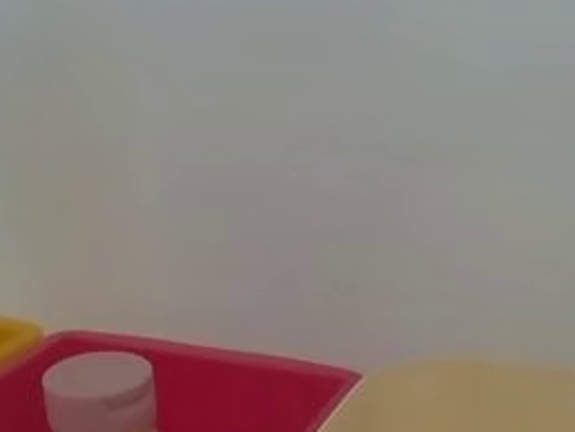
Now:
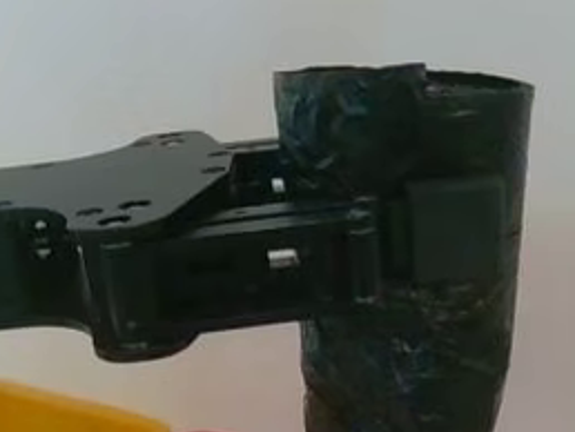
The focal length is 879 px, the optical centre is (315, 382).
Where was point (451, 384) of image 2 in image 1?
moved
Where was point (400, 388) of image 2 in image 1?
moved
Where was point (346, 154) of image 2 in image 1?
moved
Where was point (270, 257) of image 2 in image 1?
moved
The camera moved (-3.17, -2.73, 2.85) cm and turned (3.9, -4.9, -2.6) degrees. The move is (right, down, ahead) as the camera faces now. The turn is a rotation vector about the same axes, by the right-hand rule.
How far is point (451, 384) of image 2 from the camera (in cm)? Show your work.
In image 1: it moved, so can't triangulate
Depth by eye: about 17.5 cm
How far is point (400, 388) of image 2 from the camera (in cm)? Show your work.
In image 1: it moved, so can't triangulate
Depth by eye: about 17.6 cm
